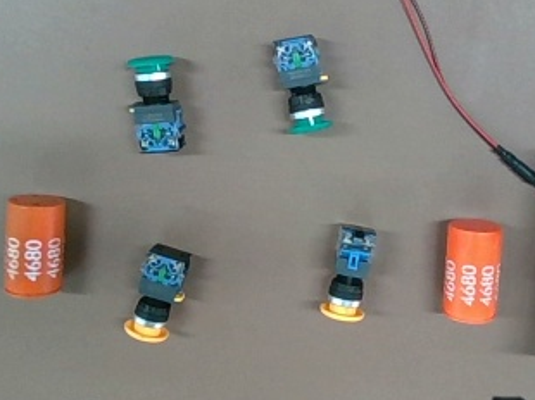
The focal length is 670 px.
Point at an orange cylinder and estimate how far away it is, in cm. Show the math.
Pixel: (33, 219)
Opposite edges: (35, 195), (35, 295)
Size in the image = 295 - 195 = 100 px
Real size ≈ 8.4 cm
Distance from the camera = focal length · real size / size in the image = 670 · 8.4 / 100 = 56.3 cm
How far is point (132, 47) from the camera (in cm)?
56.4
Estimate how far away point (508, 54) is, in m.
0.57
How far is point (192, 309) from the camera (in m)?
0.60
